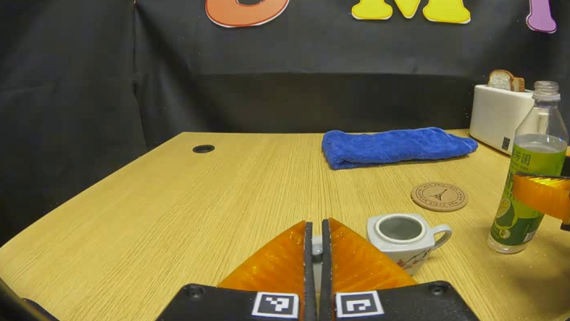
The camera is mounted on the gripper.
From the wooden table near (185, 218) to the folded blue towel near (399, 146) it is 409 mm.
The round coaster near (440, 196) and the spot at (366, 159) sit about 168 mm from each other.
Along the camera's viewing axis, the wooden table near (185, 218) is 332 mm out.
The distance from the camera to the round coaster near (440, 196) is 330 mm.
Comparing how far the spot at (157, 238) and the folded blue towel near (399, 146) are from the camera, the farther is the folded blue towel near (399, 146).
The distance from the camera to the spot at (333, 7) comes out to 558 mm.
